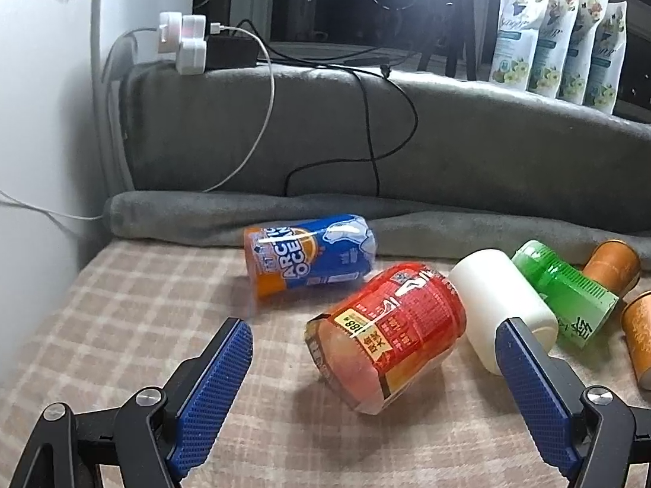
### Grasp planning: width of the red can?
approximately 72 mm

